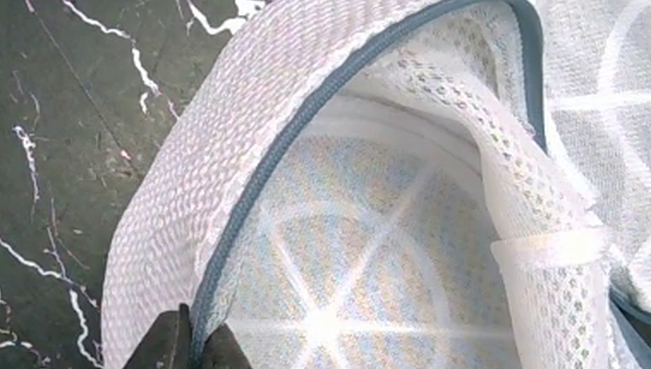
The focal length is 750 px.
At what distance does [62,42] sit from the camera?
0.26 meters

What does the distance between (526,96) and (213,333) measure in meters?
0.10

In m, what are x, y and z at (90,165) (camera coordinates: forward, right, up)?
(0.258, -0.084, 0.007)

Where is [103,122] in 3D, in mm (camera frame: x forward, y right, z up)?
(259, -79, 22)

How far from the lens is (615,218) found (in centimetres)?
28.3

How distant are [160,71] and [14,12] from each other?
56mm

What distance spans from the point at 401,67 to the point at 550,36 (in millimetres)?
125

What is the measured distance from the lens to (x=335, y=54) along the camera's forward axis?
0.518 feet

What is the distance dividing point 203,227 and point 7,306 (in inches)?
5.65

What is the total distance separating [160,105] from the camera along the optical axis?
0.26m

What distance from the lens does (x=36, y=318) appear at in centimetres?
25.1

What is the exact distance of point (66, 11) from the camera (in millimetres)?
258

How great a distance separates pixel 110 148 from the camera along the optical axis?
0.26m

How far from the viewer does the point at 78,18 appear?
0.26 meters

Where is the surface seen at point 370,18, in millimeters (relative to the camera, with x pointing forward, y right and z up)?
(165, 9, 35)

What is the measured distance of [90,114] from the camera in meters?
0.26
